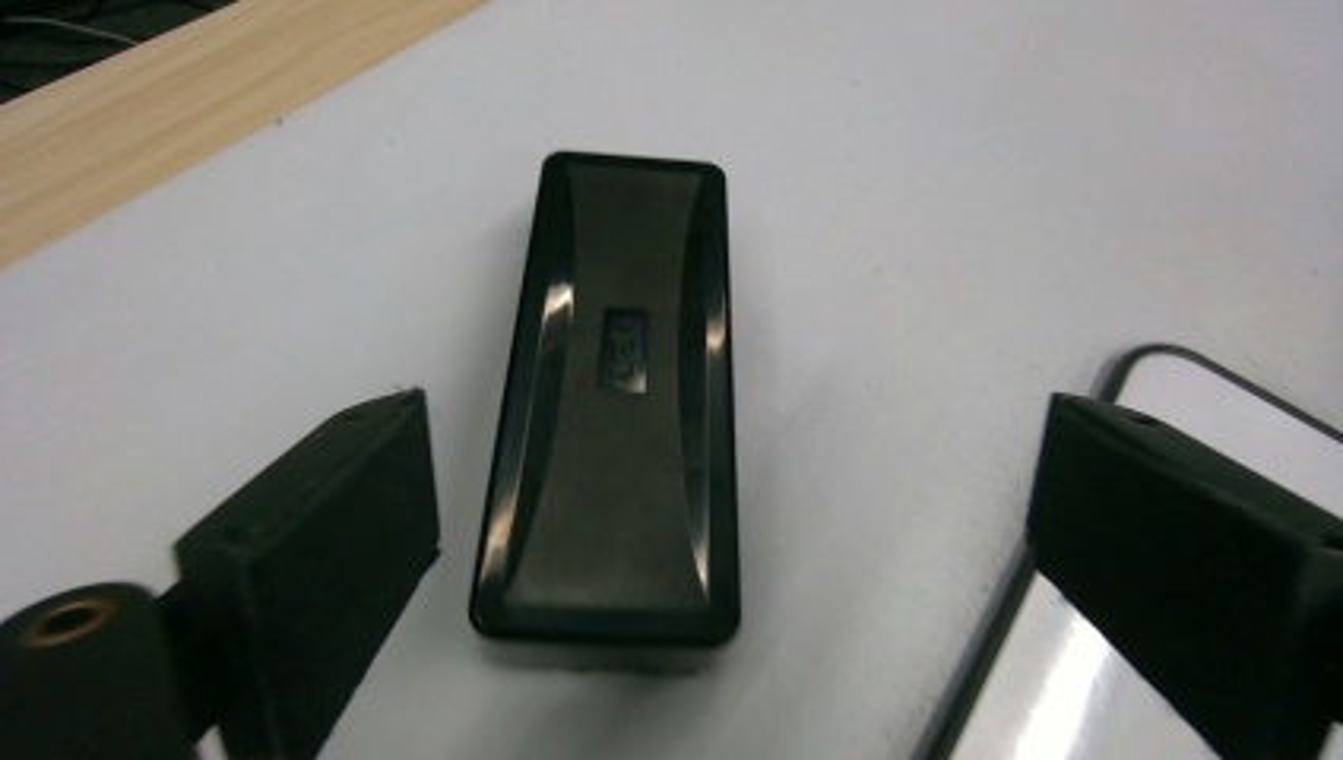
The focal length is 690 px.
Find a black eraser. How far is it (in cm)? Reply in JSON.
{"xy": [612, 394], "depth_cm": 14.6}
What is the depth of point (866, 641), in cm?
15.3
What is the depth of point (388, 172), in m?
0.21
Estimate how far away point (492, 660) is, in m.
0.14
